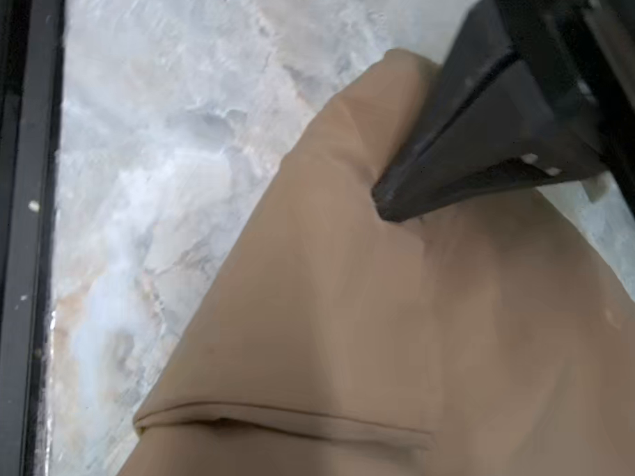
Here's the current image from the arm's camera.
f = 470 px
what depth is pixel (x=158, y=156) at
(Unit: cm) Roughly 17.1 cm
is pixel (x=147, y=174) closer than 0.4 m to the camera Yes
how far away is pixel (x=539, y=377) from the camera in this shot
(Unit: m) Roughly 0.215 m
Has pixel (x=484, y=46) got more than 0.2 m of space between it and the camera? No
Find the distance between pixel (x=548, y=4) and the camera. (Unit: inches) Roughly 5.6 in
